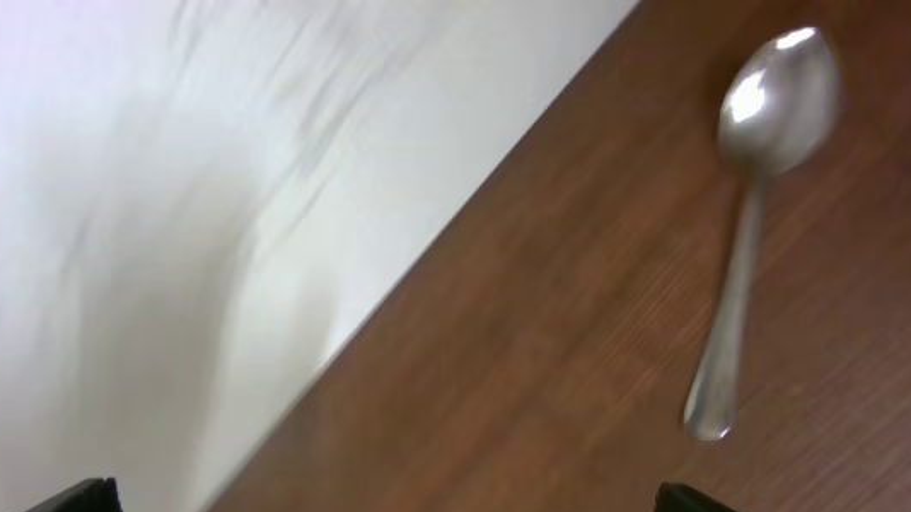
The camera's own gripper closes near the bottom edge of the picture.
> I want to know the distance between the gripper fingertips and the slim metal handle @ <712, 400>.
Estimated at 9.2 in.
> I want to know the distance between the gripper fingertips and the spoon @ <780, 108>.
Estimated at 11.6 in.
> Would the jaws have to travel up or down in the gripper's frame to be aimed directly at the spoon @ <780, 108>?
It's up.
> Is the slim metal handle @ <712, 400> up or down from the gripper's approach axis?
It's down.
